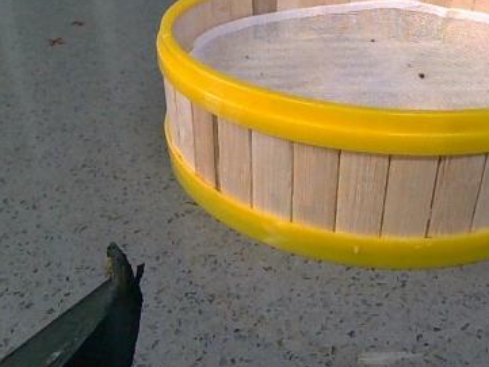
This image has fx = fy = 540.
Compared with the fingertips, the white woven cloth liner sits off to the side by 0.045 m right.
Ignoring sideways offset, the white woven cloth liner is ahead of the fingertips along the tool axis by 0.257 m.
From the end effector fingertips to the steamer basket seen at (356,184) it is 0.094 m.
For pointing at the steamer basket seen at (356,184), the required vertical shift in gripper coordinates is down.
